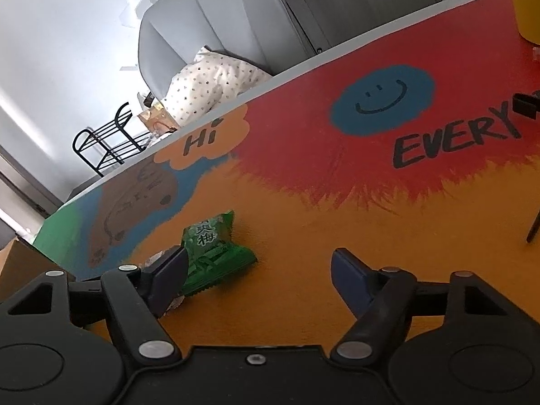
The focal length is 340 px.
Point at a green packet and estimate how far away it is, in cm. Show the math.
Pixel: (213, 249)
Edge pixels: (195, 223), (221, 282)
Span in pixels = sqrt((221 - 195)**2 + (282 - 223)**2) = 64 px
Real span ~ 4.4 cm
Depth = focal length * real span / span in pixels = 340 * 4.4 / 64 = 23.4 cm
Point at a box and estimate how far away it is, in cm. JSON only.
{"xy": [7, 271], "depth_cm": 22.7}
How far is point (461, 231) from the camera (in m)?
0.156
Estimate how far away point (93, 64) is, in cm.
194.2
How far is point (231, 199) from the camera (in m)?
0.292
